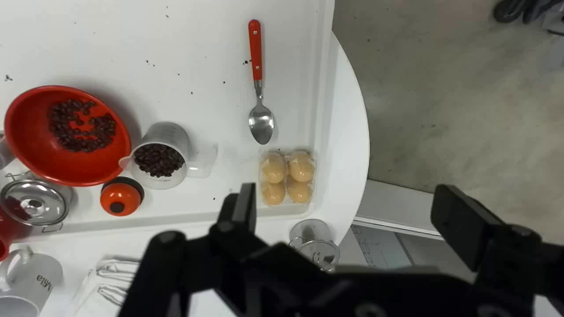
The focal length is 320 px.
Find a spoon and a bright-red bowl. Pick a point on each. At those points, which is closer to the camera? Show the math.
Spoon: pixel (260, 119), depth ≈ 53.6 cm
Bright-red bowl: pixel (44, 162), depth ≈ 48.3 cm
Comparison: 48.3 < 53.6
Answer: bright-red bowl
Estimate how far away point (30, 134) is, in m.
0.468
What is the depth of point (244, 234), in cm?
11.1
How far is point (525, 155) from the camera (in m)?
1.727
